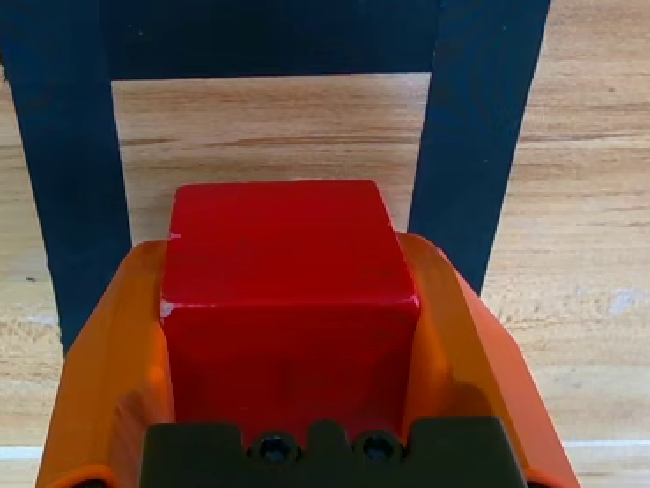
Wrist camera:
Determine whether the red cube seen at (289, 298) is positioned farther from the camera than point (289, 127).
no

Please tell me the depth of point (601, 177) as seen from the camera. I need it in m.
0.155

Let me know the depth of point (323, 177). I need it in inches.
5.8

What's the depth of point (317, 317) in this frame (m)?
0.110

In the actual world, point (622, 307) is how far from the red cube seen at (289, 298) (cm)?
10.4

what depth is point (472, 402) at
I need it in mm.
99

